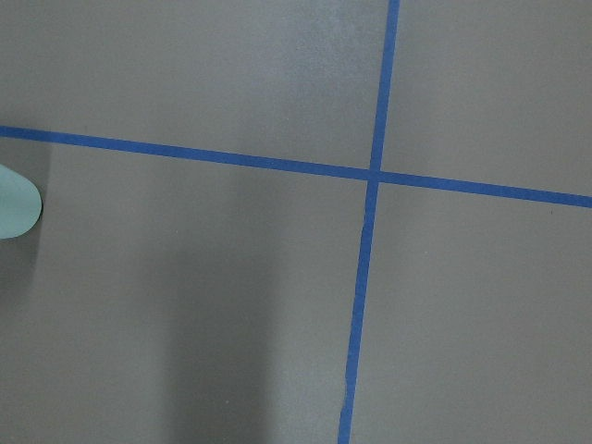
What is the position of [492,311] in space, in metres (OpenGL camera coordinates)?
(0.174, -0.080, -0.378)

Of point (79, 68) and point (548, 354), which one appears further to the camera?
point (79, 68)

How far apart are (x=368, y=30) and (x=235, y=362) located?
32.6cm

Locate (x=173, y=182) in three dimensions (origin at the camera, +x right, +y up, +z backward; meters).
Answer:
(-0.112, 0.035, -0.390)

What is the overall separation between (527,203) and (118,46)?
40.3cm

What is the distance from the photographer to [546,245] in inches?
14.99

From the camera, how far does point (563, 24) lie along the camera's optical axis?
0.393 m

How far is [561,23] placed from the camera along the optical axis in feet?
1.288

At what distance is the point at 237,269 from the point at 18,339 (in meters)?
0.206

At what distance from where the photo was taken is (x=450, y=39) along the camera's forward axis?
394mm

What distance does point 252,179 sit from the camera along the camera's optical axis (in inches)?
15.32

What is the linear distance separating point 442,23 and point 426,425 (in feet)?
1.192

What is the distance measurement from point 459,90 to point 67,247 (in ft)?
1.264

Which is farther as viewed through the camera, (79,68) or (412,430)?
(79,68)

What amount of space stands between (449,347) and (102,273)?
1.039 ft

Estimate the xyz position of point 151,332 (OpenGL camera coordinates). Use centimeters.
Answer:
(-12.9, -10.0, -38.1)

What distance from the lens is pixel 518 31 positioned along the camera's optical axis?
1.290 ft

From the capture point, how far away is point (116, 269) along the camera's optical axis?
15.16 inches

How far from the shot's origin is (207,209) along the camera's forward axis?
0.388m

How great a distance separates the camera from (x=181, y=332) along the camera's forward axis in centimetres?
38.0
